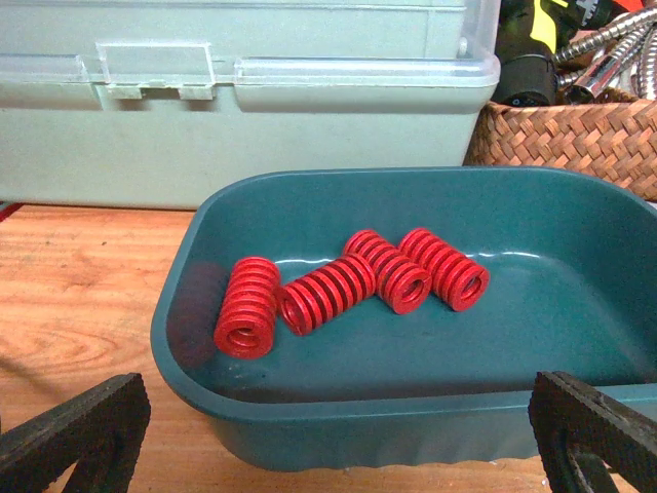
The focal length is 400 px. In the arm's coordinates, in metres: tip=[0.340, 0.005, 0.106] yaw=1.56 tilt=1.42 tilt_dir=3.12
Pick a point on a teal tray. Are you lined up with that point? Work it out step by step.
Teal tray: at (308, 431)
Where the gripper would land if lowered straight down: below the image
Offset right in the image ~ -0.010 m
Offset up in the image ~ 0.016 m
Image right, in the arm's axes = (cos(yaw), sin(yaw)) = (cos(1.56), sin(1.56)) = (0.011, 1.000)
Image up, in the arm's axes = (-sin(yaw), cos(yaw)) = (-1.000, 0.011)
Move = offset right * image right + offset up * image up = -0.010 * (0.011, 1.000) + 0.016 * (-1.000, 0.011) = (-0.016, -0.010) m
Goal = tip + move = (0.340, 0.005) + (-0.016, -0.010) = (0.324, -0.005) m
Length of the move = sqrt((-0.016)**2 + (-0.010)**2) = 0.019 m
Lined up (within 0.02 m)? 0.019 < 0.02, so yes
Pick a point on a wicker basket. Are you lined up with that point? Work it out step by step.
Wicker basket: at (575, 134)
Where the gripper would land if lowered straight down: below the image
Offset right in the image ~ 0.175 m
Offset up in the image ~ 0.230 m
Image right, in the arm's axes = (cos(yaw), sin(yaw)) = (cos(1.56), sin(1.56)) = (0.011, 1.000)
Image up, in the arm's axes = (-sin(yaw), cos(yaw)) = (-1.000, 0.011)
Move = offset right * image right + offset up * image up = 0.175 * (0.011, 1.000) + 0.230 * (-1.000, 0.011) = (-0.228, 0.178) m
Goal = tip + move = (0.340, 0.005) + (-0.228, 0.178) = (0.112, 0.183) m
Length of the move = sqrt((-0.228)**2 + 0.178**2) = 0.289 m
Lined up (within 0.02 m)? 0.289 >= 0.02, so no
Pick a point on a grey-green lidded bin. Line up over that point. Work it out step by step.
Grey-green lidded bin: at (257, 113)
Where the gripper would land if lowered straight down: below the image
Offset right in the image ~ -0.053 m
Offset up in the image ~ 0.207 m
Image right, in the arm's axes = (cos(yaw), sin(yaw)) = (cos(1.56), sin(1.56)) = (0.011, 1.000)
Image up, in the arm's axes = (-sin(yaw), cos(yaw)) = (-1.000, 0.011)
Move = offset right * image right + offset up * image up = -0.053 * (0.011, 1.000) + 0.207 * (-1.000, 0.011) = (-0.208, -0.051) m
Goal = tip + move = (0.340, 0.005) + (-0.208, -0.051) = (0.132, -0.046) m
Length of the move = sqrt((-0.208)**2 + (-0.051)**2) = 0.214 m
Already lined up (within 0.02 m)? 0.214 >= 0.02, so no
